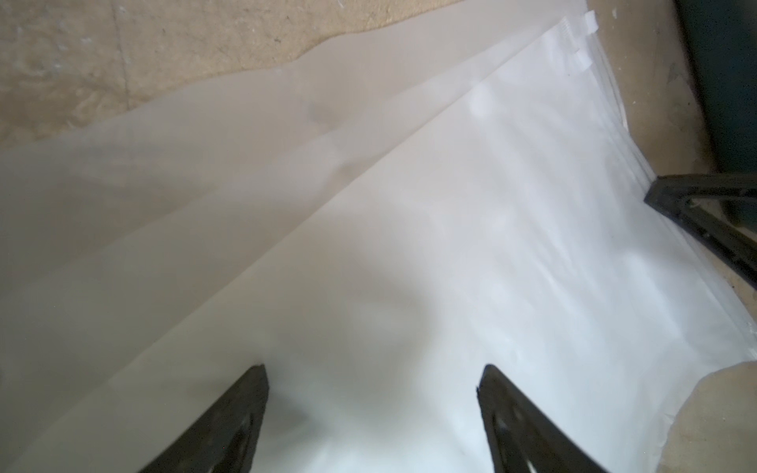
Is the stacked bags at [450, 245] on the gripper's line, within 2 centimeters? No
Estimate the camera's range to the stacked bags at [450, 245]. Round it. It's about 13 centimeters away.
